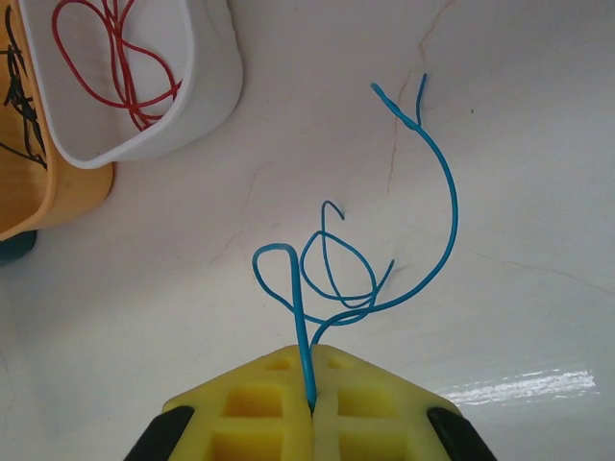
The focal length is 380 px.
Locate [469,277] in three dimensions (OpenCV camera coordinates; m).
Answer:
(0.093, 0.027, 0.215)

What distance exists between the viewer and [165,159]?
0.32m

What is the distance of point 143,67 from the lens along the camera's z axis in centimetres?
32.3

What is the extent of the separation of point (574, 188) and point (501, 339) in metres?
0.09

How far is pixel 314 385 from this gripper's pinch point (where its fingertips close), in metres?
0.03

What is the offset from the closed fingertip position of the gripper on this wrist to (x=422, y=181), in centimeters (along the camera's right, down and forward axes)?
(6.7, -6.3, 12.9)

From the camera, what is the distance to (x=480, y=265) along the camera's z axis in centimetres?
21.1

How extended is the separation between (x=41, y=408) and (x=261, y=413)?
55.2 cm

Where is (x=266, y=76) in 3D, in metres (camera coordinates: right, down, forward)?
(-0.028, -0.110, 0.268)

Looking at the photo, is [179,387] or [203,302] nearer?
[203,302]

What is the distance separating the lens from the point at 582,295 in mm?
189

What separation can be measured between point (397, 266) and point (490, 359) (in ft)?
0.24

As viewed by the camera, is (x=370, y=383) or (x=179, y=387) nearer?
(x=370, y=383)

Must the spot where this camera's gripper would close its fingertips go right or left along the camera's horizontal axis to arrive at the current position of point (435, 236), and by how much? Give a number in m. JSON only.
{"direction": "right", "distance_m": 0.075}

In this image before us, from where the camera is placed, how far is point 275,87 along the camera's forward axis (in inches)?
10.43

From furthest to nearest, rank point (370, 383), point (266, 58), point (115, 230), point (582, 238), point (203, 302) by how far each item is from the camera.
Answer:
point (115, 230)
point (203, 302)
point (266, 58)
point (582, 238)
point (370, 383)

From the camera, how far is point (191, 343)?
330mm

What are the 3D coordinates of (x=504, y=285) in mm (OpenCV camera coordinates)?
(110, 30, 206)

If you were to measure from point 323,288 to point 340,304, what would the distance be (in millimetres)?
16

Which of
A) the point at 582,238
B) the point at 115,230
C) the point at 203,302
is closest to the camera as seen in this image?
the point at 582,238

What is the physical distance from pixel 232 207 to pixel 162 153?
2.88 inches

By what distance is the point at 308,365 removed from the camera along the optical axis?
7.4 centimetres

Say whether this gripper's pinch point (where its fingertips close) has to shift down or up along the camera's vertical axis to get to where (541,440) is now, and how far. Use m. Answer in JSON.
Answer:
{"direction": "down", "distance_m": 0.081}

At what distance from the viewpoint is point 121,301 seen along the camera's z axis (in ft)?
1.23

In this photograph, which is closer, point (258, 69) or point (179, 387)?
point (258, 69)

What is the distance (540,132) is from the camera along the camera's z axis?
0.19 metres

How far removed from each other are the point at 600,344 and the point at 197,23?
0.912ft
